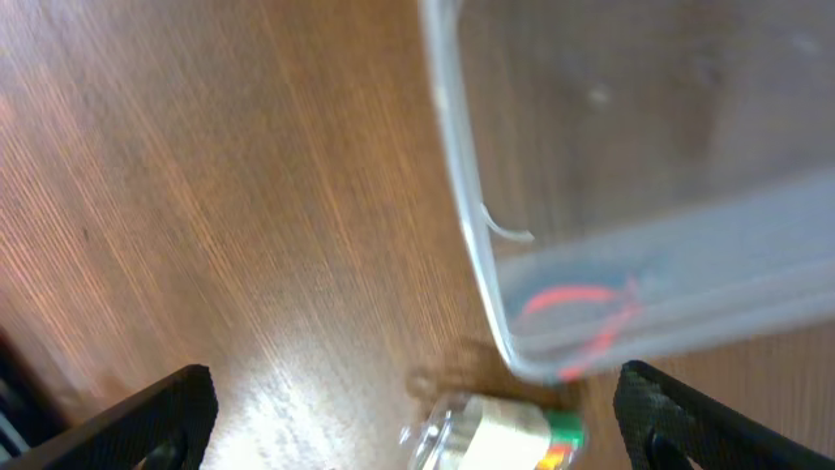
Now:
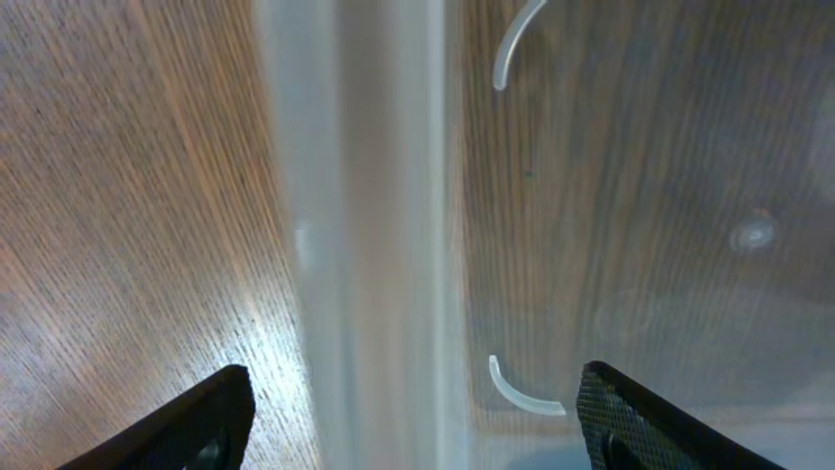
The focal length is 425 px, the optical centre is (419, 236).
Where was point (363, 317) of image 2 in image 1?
[399, 193]
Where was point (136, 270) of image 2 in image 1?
[262, 186]
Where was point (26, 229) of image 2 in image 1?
[199, 170]
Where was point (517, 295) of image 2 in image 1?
[485, 161]
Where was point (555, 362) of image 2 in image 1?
[517, 203]
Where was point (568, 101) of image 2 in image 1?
[486, 43]
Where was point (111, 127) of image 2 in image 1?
[251, 97]
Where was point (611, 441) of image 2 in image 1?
on the gripper
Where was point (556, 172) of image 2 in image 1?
[489, 82]
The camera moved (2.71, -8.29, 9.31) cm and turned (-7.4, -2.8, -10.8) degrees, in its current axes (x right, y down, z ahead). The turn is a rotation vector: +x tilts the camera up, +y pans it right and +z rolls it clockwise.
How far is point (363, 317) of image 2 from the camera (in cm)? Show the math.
Same point in image 1: (399, 193)
Lens distortion: small
Without the rotation = (399, 193) rotated by (7.4, 2.8, 10.8) degrees = (433, 136)
Shift in y = 136 − 317 = -181 px
Pixels from centre = 136 − 236 = -100 px
Depth = (focal length × move down − pixels from centre × move ahead) / shift = (425 × (-8.29) − (-100) × 9.31) / (-181) = (-3523.25 − (-931)) / (-181) = -2592.25 / (-181) = 14.3 cm
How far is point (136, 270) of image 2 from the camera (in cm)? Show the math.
Same point in image 1: (262, 186)
Lens distortion: small
Without the rotation = (262, 186) rotated by (7.4, 2.8, 10.8) degrees = (298, 103)
Shift in y = 103 − 270 = -167 px
Pixels from centre = 103 − 236 = -133 px
Depth = (focal length × move down − pixels from centre × move ahead) / shift = (425 × (-8.29) − (-133) × 9.31) / (-167) = (-3523.25 − (-1238.23)) / (-167) = -2285.02 / (-167) = 13.7 cm
